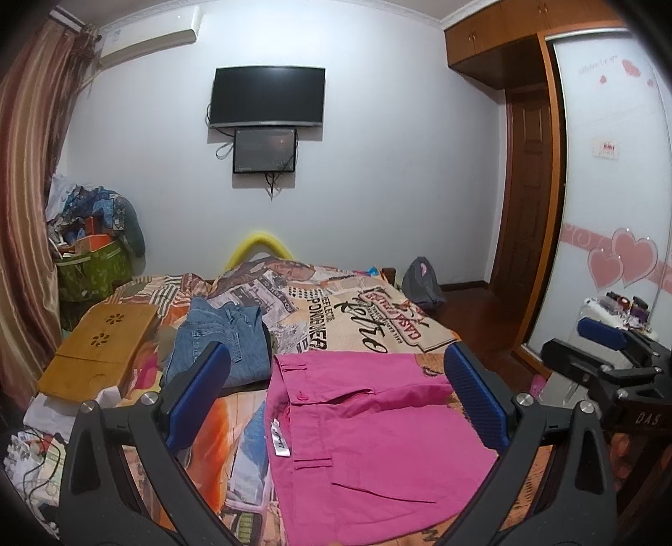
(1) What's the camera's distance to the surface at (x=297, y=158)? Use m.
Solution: Around 1.558m
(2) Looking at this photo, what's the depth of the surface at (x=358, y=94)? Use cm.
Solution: Around 148.7cm
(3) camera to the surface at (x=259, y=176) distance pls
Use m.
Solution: Around 1.535m
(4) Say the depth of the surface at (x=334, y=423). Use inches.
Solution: Around 12.7in
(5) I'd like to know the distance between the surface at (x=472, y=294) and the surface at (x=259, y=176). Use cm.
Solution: Around 207.3cm
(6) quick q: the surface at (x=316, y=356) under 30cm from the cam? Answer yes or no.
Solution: No
